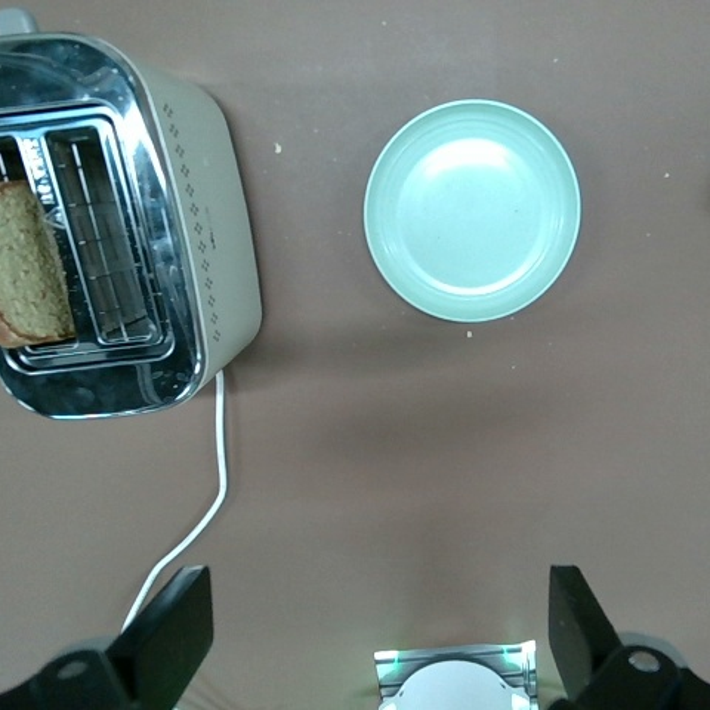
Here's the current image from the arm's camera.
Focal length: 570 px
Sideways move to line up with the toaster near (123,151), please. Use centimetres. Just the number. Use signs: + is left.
+17.6
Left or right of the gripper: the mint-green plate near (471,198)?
right
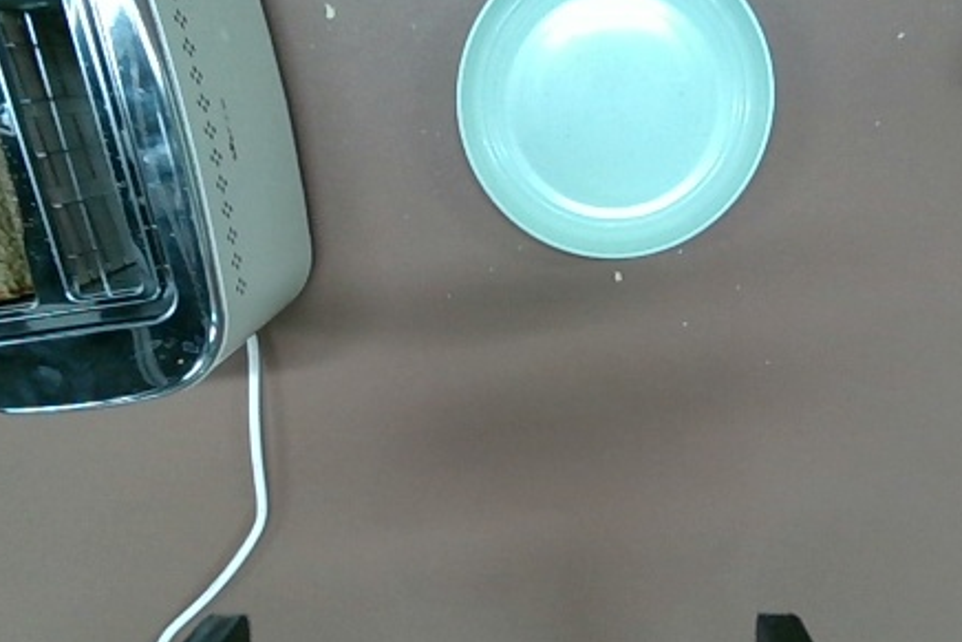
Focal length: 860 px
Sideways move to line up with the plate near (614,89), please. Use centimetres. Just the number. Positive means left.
-4.4
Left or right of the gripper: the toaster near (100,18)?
left
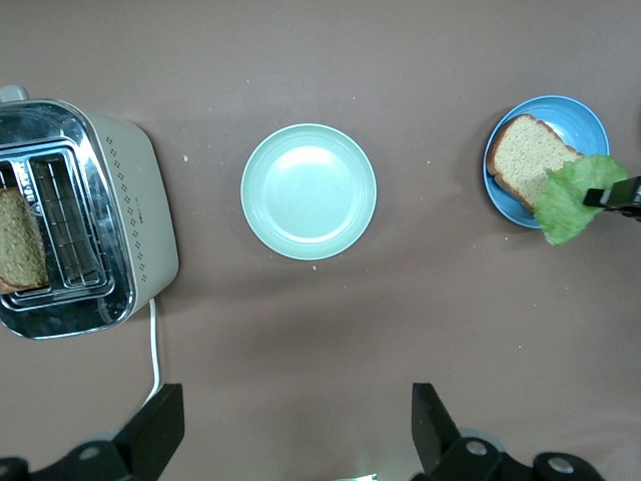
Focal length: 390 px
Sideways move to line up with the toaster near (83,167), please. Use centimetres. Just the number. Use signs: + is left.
+23.6
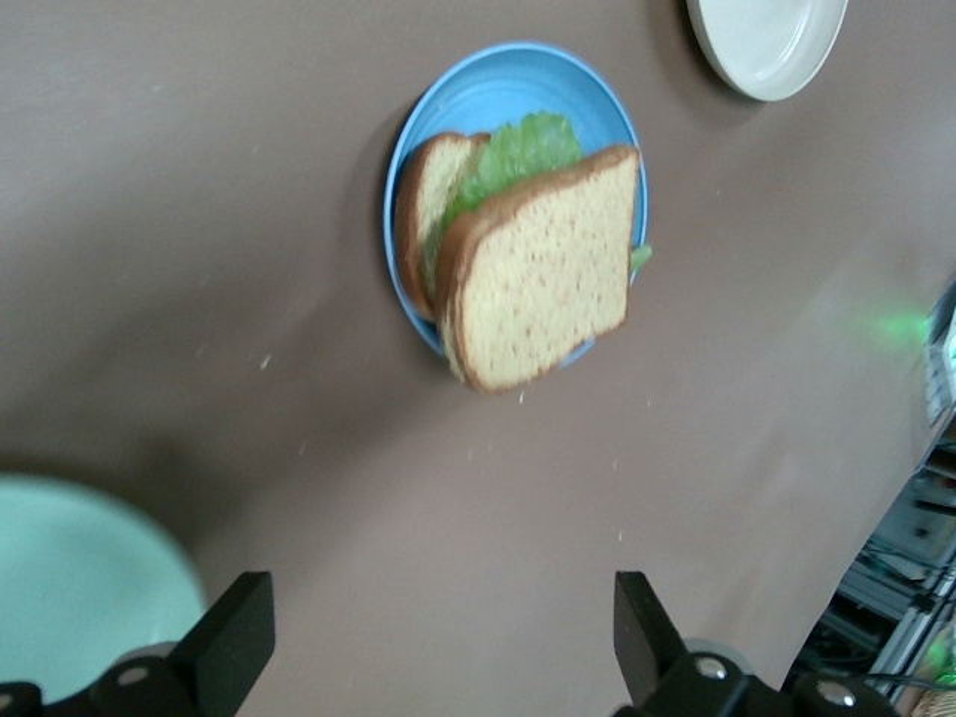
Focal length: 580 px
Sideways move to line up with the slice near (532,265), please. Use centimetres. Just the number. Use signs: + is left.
-3.6
